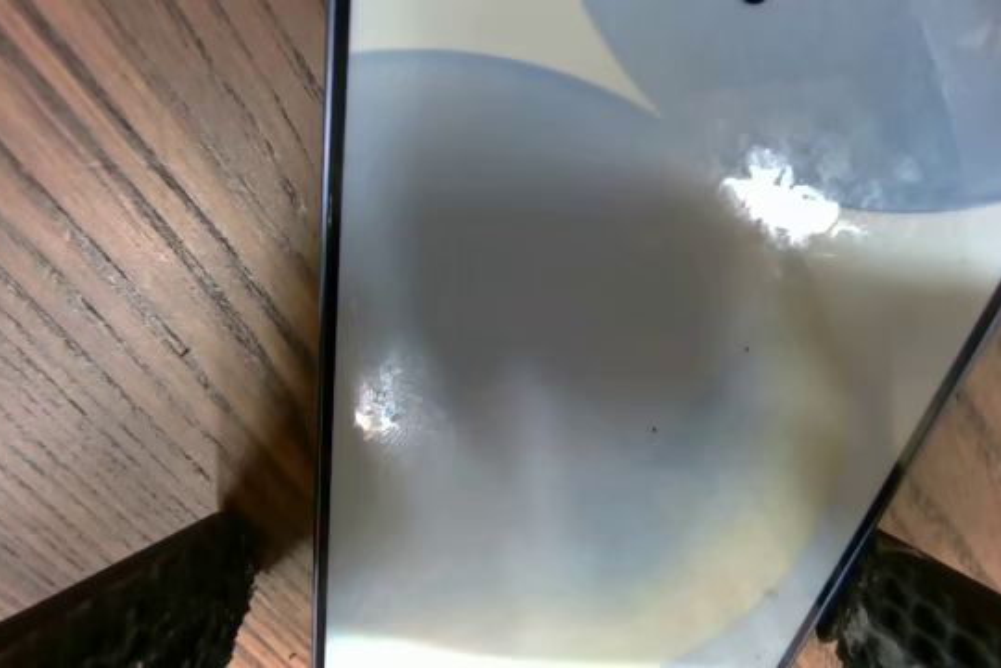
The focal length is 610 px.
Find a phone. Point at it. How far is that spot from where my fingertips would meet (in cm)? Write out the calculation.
Where the fingertips would meet: at (536, 548), depth ~ 9.5 cm
Phone: at (692, 206), depth ~ 7.2 cm
Forward = object depth - fingertip depth = 7.2 - 9.5 = -2.3 cm
Right of the fingertips ~ 1.9 cm
Down from the fingertips ~ -4.9 cm
Total distance = sqrt(forward**2 + right**2 + down**2) = sqrt((-2.3)**2 + 1.9**2 + (-4.9)**2) = 5.7 cm
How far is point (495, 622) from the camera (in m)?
0.10
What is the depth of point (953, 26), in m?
0.06
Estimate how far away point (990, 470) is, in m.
0.09
